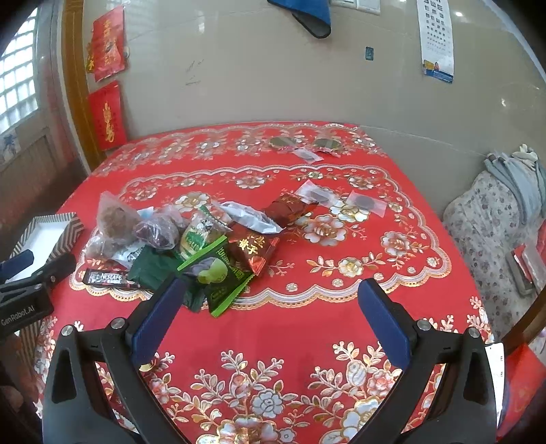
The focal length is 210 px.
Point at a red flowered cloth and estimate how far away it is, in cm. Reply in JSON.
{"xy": [292, 364], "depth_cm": 15.5}
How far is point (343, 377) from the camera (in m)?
0.142
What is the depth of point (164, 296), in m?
0.088
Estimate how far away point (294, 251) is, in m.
0.249
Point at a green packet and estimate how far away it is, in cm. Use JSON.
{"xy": [222, 281], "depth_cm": 19.2}
